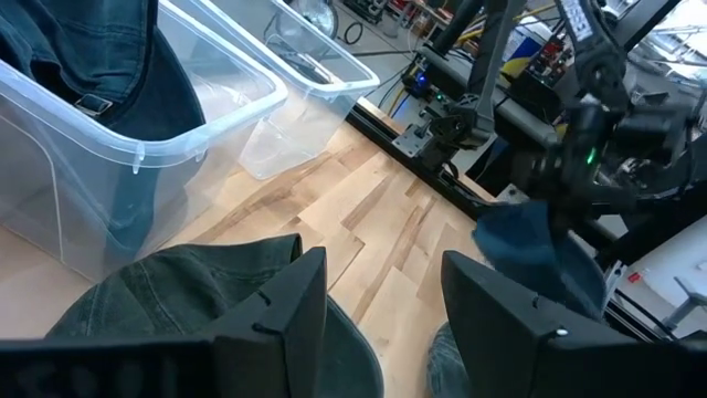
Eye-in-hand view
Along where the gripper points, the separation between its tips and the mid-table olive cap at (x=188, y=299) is 0.140m.
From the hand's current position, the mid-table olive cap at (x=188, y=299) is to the left.
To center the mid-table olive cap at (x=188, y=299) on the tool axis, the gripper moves 0.143m to the left and 0.111m down.
